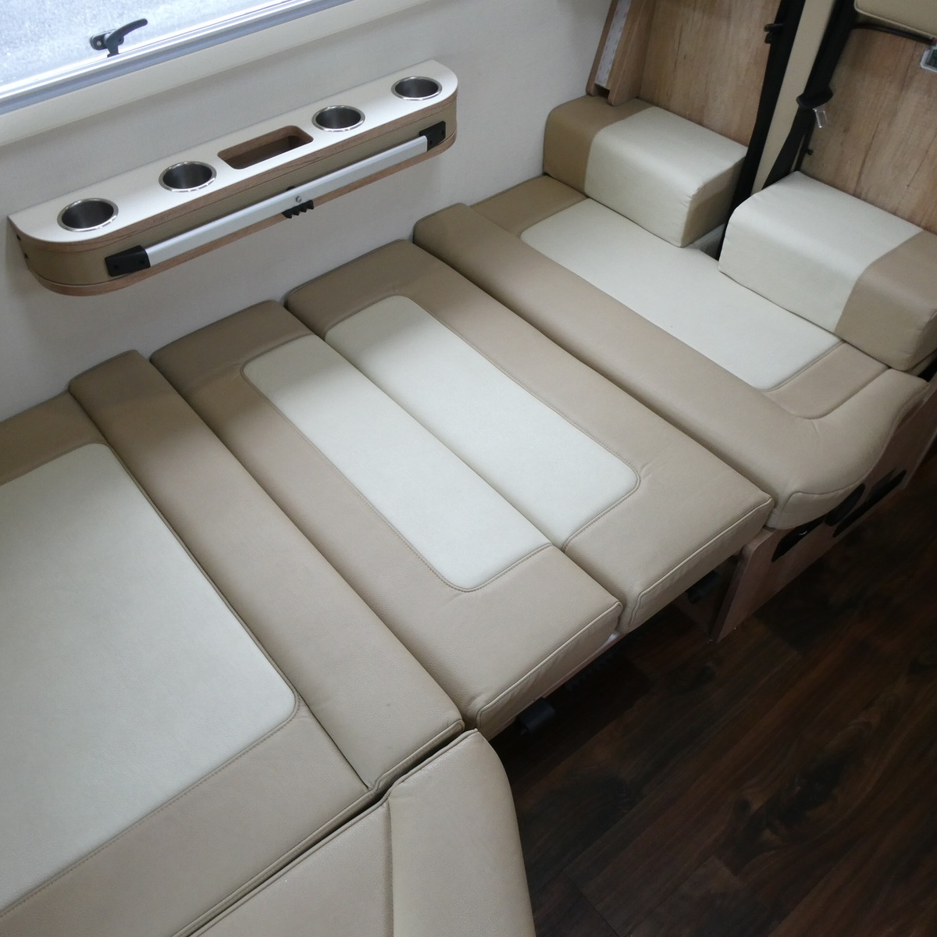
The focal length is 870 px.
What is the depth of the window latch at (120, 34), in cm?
134.7
